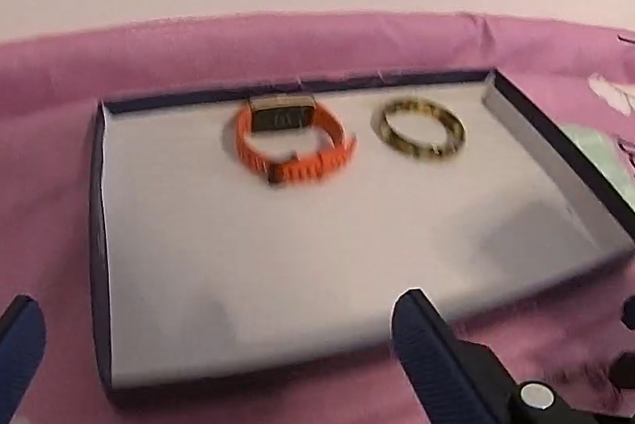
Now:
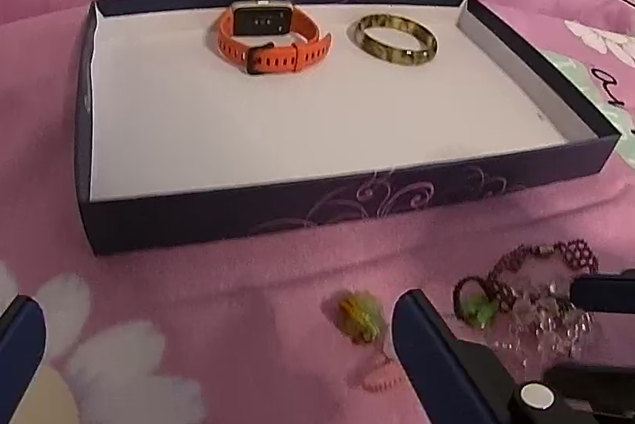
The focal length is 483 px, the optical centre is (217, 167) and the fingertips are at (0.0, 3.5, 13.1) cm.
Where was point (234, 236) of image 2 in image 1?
[262, 391]
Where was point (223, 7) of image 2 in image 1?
[240, 101]
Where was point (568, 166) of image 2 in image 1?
[599, 278]
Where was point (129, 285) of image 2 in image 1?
out of view
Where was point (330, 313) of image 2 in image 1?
out of view
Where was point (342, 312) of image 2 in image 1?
out of view
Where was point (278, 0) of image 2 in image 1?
[298, 93]
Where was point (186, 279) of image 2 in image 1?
out of view
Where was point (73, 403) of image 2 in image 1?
out of view
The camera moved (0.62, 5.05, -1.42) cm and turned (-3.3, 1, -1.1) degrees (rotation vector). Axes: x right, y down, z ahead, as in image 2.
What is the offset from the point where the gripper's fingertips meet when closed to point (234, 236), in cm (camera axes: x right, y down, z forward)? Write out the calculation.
In image 1: (262, 391)
Lens distortion: too large to triangulate
Depth by eye ≈ 19.5 cm
Right of the camera = (x - centre x) * depth / focal length = (234 - 217) * 19.5 / 483 = 0.7 cm
Down from the camera = (y - centre y) * depth / focal length = (236 - 167) * 19.5 / 483 = 2.8 cm
From the fingertips = (right, down, depth) - fingertips = (0.7, 2.8, 19.5) - (0.0, 3.5, 13.1) = (0.7, -0.7, 6.4) cm
Would the fingertips close on that exact spot? no
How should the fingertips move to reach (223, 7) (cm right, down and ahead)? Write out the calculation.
In image 1: (240, 101)
Lens distortion: too large to triangulate
Depth by eye ≈ 31.8 cm
Right of the camera ≈ 0.5 cm
Down from the camera ≈ -10.9 cm
From the fingertips = (right, down, depth) - fingertips = (0.5, -10.9, 31.8) - (0.0, 3.5, 13.1) = (0.5, -14.4, 18.7) cm
Would the fingertips close on that exact spot? no
